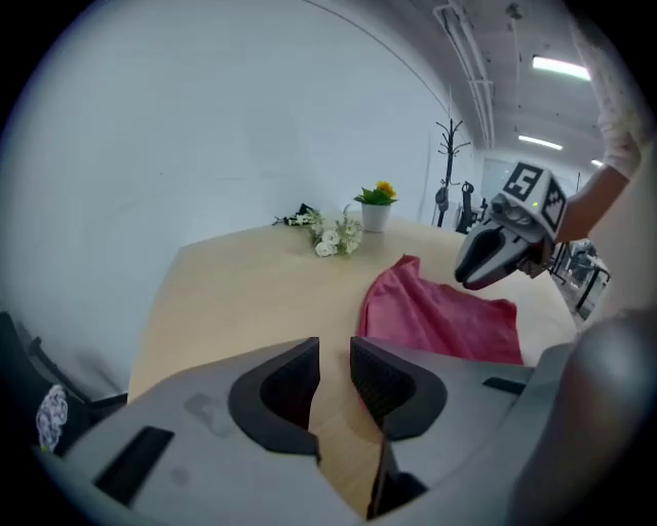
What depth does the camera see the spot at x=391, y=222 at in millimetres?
approximately 668mm

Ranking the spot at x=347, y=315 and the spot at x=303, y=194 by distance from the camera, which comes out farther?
the spot at x=303, y=194

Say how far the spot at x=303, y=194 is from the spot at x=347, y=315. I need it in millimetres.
approximately 663mm

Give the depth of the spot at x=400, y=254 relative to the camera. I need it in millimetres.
approximately 373mm

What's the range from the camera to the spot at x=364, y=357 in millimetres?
approximately 82mm

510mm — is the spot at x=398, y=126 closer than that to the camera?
no

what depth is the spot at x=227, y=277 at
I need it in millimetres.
approximately 281mm

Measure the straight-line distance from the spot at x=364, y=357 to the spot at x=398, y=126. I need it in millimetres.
approximately 1455mm

